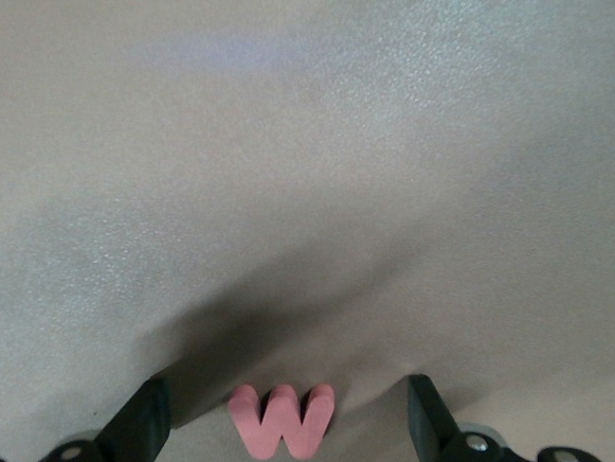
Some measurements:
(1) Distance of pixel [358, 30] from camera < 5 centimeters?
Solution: No.
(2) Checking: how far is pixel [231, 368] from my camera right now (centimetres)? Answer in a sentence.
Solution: I'd say 14.4 centimeters.
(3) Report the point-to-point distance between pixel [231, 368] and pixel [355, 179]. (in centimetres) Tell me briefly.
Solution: 7.8 centimeters or so.
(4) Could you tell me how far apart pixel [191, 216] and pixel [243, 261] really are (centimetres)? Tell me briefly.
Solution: Close to 2.3 centimeters.
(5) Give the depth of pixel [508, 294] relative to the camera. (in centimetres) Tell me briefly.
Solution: 13.7 centimeters or so.
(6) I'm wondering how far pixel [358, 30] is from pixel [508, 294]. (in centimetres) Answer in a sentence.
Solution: That's roughly 9.9 centimeters.
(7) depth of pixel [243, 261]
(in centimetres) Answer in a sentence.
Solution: It's about 13.7 centimeters away.
